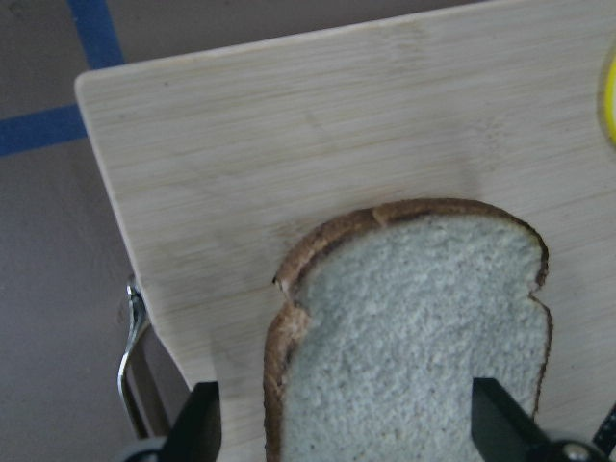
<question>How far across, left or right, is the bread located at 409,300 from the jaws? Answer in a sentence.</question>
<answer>The sideways correction needed to align the end effector with the bread located at 409,300 is 21 mm to the right.</answer>
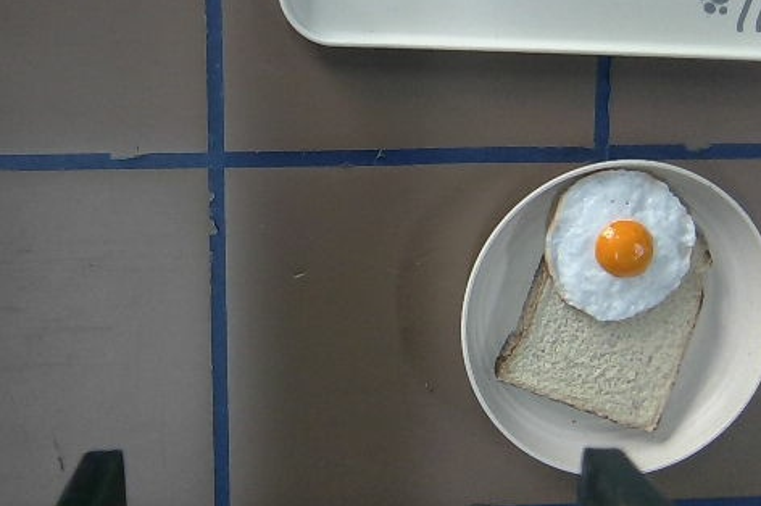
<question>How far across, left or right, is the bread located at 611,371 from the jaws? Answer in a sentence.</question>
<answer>The sideways correction needed to align the end effector with the bread located at 611,371 is 187 mm to the right.</answer>
